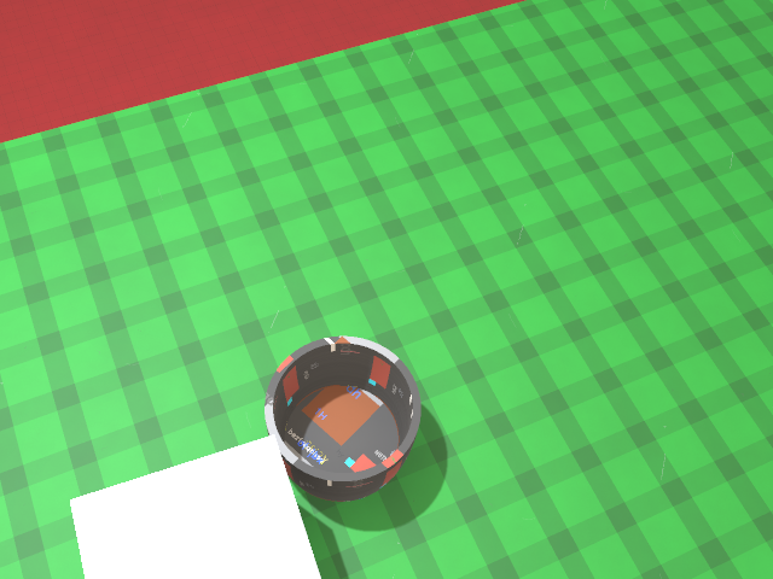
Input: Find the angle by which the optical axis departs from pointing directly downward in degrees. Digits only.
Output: 31
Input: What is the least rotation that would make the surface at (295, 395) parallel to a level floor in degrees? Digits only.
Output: 82
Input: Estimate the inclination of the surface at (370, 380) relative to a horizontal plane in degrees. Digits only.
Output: 82
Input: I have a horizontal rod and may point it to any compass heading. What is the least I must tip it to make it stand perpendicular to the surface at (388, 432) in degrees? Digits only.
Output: 90
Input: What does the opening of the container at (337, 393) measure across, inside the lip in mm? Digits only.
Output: 81
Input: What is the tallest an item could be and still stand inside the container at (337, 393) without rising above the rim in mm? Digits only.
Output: 52
